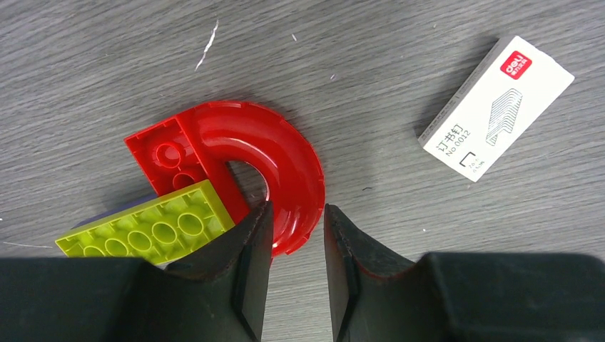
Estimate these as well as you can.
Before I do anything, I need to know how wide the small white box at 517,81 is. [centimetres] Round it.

3 centimetres wide.

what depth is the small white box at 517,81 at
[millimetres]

It's about 119 millimetres away.

